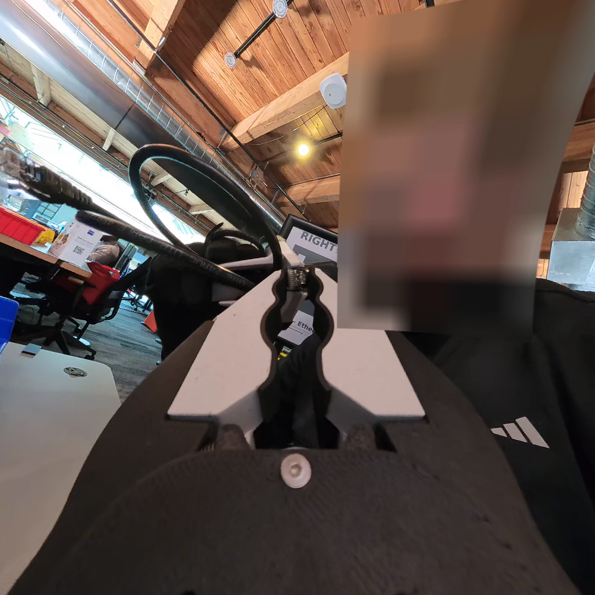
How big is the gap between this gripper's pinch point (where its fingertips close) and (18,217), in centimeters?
164.7

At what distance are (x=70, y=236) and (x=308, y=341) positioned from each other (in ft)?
5.06

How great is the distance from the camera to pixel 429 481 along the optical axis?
4.8 cm

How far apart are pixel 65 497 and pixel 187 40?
13.693 feet

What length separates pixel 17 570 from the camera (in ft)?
0.56

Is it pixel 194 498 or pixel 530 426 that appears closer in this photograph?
pixel 194 498

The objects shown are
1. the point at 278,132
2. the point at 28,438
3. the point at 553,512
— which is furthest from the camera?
the point at 278,132

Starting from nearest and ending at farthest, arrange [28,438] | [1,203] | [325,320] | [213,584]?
[213,584]
[325,320]
[28,438]
[1,203]

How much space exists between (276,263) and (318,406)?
23.7cm

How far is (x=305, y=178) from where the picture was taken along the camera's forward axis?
4.14 metres

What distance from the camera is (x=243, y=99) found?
3264 millimetres

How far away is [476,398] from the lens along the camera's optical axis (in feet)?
0.81

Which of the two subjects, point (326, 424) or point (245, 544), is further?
point (326, 424)

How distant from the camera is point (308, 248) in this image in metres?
0.63

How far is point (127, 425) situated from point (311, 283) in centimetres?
8.9

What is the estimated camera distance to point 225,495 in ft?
0.15

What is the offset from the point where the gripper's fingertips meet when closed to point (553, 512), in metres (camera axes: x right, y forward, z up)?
(0.176, 0.020, -0.163)

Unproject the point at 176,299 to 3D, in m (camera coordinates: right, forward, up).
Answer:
(-0.107, 0.221, -0.002)

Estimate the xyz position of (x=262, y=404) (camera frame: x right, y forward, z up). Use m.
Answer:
(-0.010, 0.070, -0.030)

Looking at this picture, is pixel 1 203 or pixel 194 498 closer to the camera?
pixel 194 498

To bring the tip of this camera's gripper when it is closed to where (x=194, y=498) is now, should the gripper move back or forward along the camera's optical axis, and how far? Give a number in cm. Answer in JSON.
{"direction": "back", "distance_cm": 10.6}

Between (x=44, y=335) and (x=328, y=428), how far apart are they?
8.435 feet

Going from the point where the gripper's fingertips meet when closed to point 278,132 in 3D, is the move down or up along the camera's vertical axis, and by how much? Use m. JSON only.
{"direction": "up", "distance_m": 2.256}

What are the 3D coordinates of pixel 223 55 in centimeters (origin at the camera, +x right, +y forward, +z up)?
(-83.5, 282.0, 273.9)

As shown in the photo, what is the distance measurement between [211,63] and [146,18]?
2.669 feet

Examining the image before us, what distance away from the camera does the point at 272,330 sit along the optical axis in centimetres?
10.5

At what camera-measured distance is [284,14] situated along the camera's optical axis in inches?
80.86
